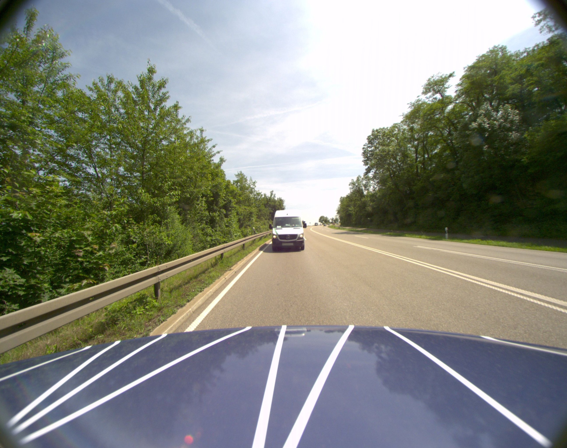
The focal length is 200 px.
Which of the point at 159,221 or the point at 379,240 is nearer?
the point at 159,221

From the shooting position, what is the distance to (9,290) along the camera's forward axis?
265 centimetres

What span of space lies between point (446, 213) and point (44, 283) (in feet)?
109

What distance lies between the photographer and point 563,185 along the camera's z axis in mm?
16706

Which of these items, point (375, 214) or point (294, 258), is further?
point (375, 214)

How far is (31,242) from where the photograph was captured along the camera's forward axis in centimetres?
329

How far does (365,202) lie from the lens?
5516 cm

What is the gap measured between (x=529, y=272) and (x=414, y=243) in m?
9.55

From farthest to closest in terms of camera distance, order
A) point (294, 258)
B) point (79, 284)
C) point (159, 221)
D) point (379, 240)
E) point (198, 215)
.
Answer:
point (379, 240) > point (198, 215) > point (294, 258) > point (159, 221) > point (79, 284)

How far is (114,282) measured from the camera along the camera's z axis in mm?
4952

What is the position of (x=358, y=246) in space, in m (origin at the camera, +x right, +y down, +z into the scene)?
(5.19, 1.43, 13.99)

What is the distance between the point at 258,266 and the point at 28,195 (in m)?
6.25

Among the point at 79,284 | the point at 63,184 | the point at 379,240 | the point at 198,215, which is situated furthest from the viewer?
the point at 379,240

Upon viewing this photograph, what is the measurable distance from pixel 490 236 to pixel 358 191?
139 ft

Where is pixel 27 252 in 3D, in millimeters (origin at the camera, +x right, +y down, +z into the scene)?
(-4000, 402, 3091)

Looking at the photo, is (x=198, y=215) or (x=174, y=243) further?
(x=198, y=215)

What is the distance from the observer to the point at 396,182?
112 ft

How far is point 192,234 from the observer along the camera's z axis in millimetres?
10866

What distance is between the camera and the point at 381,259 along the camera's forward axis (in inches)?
357

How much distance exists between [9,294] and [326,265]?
757 cm

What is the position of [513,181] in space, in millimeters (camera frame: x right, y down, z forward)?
(18993, -3729, 16543)

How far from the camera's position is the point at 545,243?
44.5 ft

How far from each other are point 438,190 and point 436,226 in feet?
16.4
